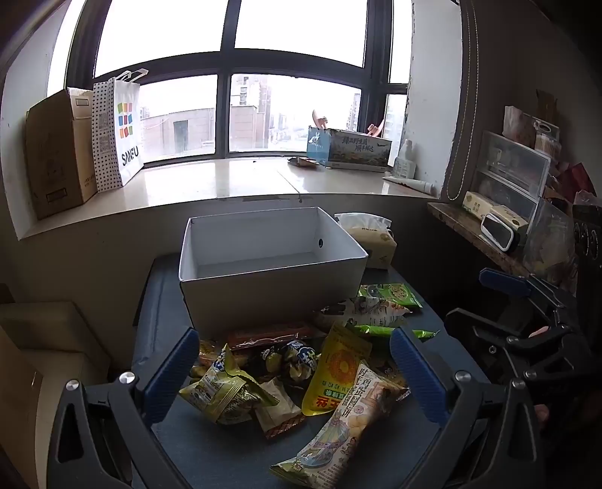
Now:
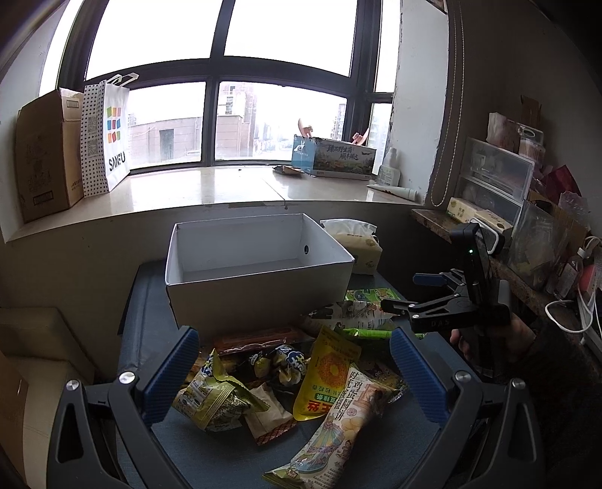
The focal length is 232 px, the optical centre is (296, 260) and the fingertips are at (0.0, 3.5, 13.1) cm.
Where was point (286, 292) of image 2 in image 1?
[299, 288]
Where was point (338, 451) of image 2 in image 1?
[343, 448]
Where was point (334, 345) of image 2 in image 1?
[345, 342]
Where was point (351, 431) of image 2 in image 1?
[357, 429]
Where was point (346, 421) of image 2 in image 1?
[353, 418]
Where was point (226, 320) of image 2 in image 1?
[239, 315]
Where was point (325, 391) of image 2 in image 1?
[334, 387]
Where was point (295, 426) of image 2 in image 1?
[303, 420]
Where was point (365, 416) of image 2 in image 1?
[372, 414]
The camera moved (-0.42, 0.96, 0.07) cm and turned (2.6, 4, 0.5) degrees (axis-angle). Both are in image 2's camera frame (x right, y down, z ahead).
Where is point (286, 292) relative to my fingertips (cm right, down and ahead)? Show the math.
In image 1: (299, 288)
Lens distortion: small
Without the rotation = (299, 288) rotated by (-2.6, -4, -0.5) degrees = (283, 299)
Disparity in y = 299 - 292 = 7 px, too small to triangulate
Estimated depth ≈ 35.0 cm
Right of the camera = (x - centre x) × depth / focal length = (286 - 296) × 35.0 / 232 = -1.5 cm
Down from the camera = (y - centre y) × depth / focal length = (292 - 260) × 35.0 / 232 = 4.8 cm
From the fingertips = (right, down, depth) - fingertips = (-1.5, 4.8, 35.0) - (0.0, 3.5, 13.1) = (-1.5, 1.3, 21.9) cm
Between the fingers? no
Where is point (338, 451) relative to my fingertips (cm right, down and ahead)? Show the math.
In image 1: (343, 448)
Lens distortion: large, but it mostly cancels out here
Without the rotation = (343, 448) rotated by (-2.6, -4, -0.5) degrees = (330, 463)
Disparity in y = 463 - 451 = 12 px
Pixels from centre = 463 - 260 = 203 px
Depth = (focal length × move down - pixels from centre × move ahead) / disparity = (232 × 0.96 - 203 × 0.07) / 12 = (222.72 - 14.21) / 12 = 208.51 / 12 = 17.4 cm
Right of the camera ≈ 4.3 cm
Down from the camera ≈ 19.5 cm
From the fingertips = (right, down, depth) - fingertips = (4.3, 19.5, 17.4) - (0.0, 3.5, 13.1) = (4.3, 16.0, 4.3) cm
Between the fingers? no
